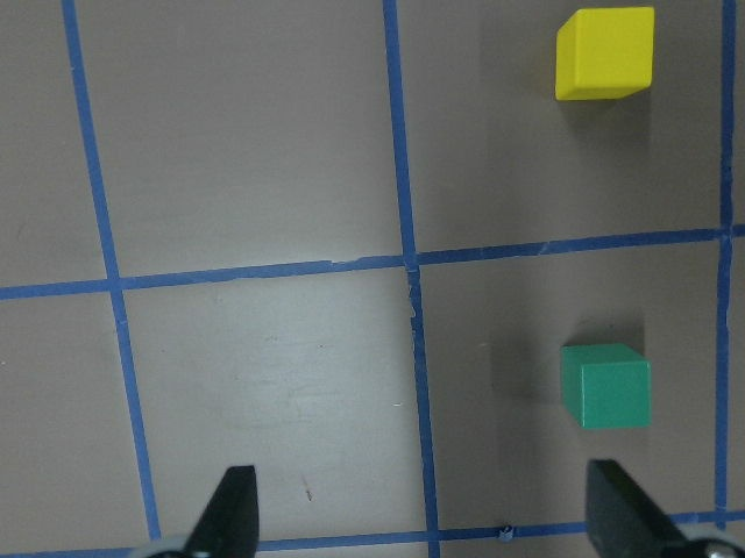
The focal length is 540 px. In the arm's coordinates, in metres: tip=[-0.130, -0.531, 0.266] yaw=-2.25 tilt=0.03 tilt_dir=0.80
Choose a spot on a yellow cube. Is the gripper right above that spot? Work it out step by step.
Yellow cube: pixel (603, 43)
Where the gripper would land: (403, 315)
Gap right in the picture ≈ 0.132 m
Gap up in the picture ≈ 0.187 m
Picture right, in the arm's axes = (cos(yaw), sin(yaw)) = (cos(-2.25), sin(-2.25)) = (-0.628, -0.778)
Picture up, in the arm's axes = (-sin(yaw), cos(yaw)) = (0.778, -0.628)
Move = gap right * picture right + gap up * picture up = 0.132 * (-0.628, -0.778) + 0.187 * (0.778, -0.628) = (0.063, -0.220) m
Target = tip + move = (-0.130, -0.531) + (0.063, -0.220) = (-0.067, -0.751) m
Distance to move = sqrt(0.063^2 + (-0.220)^2) = 0.229 m
Lined up (within 0.02 m)? 0.229 >= 0.02, so no
